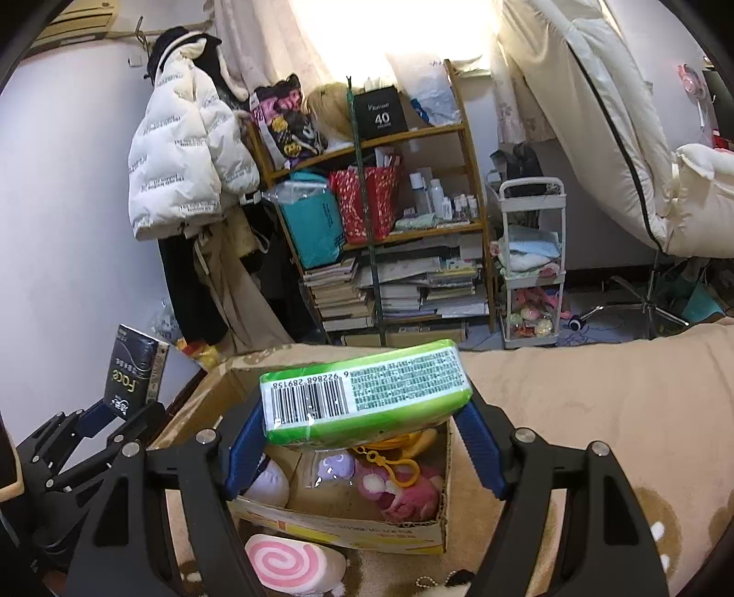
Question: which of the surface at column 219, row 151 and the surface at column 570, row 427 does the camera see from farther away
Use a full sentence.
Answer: Measured from the camera, the farther of the surface at column 219, row 151 and the surface at column 570, row 427 is the surface at column 219, row 151.

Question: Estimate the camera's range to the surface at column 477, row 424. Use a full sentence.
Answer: The surface at column 477, row 424 appears at a camera distance of 8.0 cm.

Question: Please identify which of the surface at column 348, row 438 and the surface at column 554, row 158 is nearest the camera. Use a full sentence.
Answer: Between the surface at column 348, row 438 and the surface at column 554, row 158, the lens is nearest to the surface at column 348, row 438.

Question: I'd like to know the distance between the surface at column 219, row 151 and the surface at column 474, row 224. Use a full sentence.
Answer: Measured point to point, the surface at column 219, row 151 and the surface at column 474, row 224 are 83.4 cm apart.

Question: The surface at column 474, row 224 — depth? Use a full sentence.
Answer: The distance from the camera to the surface at column 474, row 224 is 82.5 cm.

